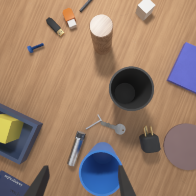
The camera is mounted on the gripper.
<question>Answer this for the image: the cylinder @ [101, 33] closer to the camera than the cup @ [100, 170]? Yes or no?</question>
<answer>yes</answer>
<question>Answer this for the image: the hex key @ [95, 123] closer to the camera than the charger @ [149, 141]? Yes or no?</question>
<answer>no</answer>
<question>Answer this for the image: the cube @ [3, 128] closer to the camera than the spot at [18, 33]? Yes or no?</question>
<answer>yes</answer>
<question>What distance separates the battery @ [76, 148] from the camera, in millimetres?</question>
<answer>It's 278 millimetres away.</answer>
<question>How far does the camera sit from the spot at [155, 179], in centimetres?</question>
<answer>Around 28.3 centimetres.</answer>
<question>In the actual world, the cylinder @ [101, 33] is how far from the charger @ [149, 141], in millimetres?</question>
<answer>Roughly 200 millimetres.</answer>
